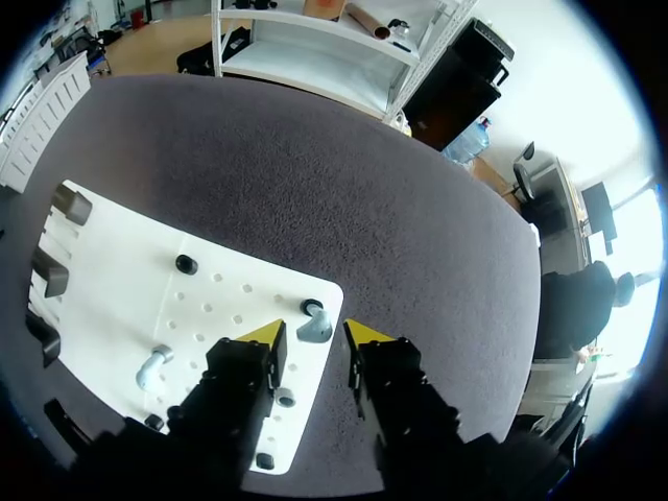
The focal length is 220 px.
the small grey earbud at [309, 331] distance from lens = 10.2 centimeters
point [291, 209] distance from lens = 15.6 centimeters
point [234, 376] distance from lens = 6.3 centimeters
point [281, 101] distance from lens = 18.4 centimeters
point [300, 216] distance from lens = 15.6 centimeters
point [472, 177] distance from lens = 22.9 centimeters
